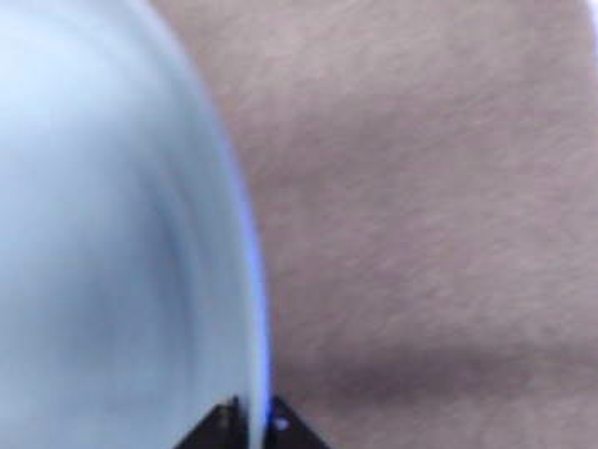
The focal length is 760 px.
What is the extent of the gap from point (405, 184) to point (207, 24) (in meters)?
0.109

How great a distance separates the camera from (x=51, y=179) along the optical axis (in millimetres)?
178

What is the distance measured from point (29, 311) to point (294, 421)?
0.085 m

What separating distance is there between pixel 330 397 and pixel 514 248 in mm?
89

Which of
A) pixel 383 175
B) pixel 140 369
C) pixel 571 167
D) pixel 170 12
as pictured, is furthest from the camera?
pixel 170 12

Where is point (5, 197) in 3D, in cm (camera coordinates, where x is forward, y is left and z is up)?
(17.8, 7.0, 0.6)

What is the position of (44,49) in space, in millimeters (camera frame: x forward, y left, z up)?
(179, 60, 41)

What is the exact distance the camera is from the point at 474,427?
268mm

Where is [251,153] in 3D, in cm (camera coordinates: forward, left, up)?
(30.9, 1.9, 2.8)

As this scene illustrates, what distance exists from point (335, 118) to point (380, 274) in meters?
0.062

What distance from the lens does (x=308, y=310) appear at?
0.973 ft

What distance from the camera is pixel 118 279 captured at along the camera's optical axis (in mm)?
172

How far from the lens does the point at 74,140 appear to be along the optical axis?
0.178m

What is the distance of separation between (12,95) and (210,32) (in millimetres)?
149

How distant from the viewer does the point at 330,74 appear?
0.294 metres

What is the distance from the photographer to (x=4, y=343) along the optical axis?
0.573 feet

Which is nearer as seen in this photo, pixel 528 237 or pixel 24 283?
pixel 24 283

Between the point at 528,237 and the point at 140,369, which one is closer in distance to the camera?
the point at 140,369

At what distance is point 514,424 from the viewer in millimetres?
262

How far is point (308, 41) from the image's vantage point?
29.8 centimetres

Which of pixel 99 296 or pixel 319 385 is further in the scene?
pixel 319 385

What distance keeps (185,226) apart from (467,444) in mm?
151

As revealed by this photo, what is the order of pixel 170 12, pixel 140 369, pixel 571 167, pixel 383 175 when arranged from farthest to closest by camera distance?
pixel 170 12 → pixel 383 175 → pixel 571 167 → pixel 140 369
